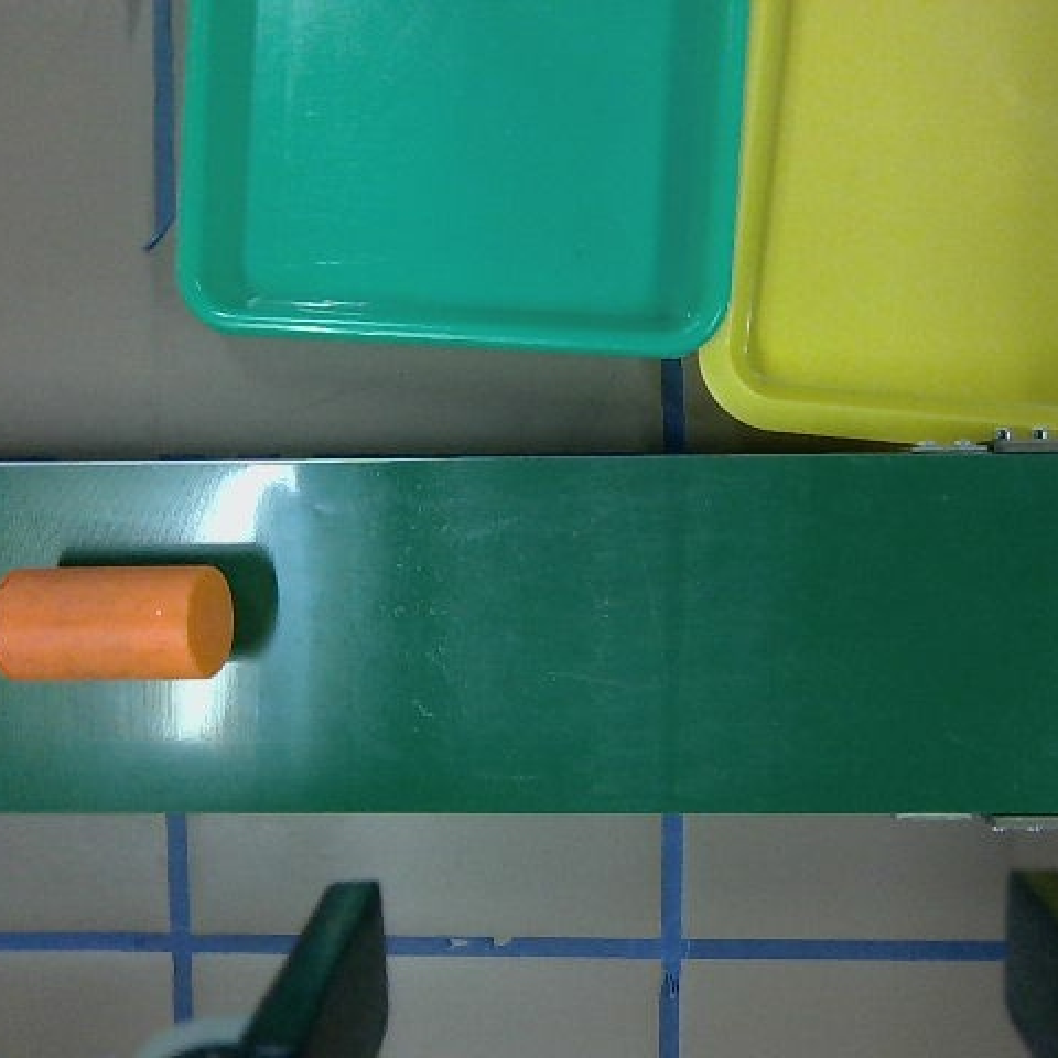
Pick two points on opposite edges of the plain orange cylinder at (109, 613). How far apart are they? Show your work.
Real size ≈ 4.5 cm
Edges: (109, 567), (109, 679)
Size in pixels = 679 - 567 = 112 px
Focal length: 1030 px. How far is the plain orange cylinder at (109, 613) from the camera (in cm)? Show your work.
Distance = focal length · real size / size in pixels = 1030 · 4.5 / 112 = 41.4 cm
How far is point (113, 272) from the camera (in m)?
0.489
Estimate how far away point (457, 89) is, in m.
0.474
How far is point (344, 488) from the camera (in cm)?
42.4
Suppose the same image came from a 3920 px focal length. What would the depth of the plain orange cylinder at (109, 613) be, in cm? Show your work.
Distance = focal length · real size / size in pixels = 3920 · 4.5 / 112 = 157.5 cm
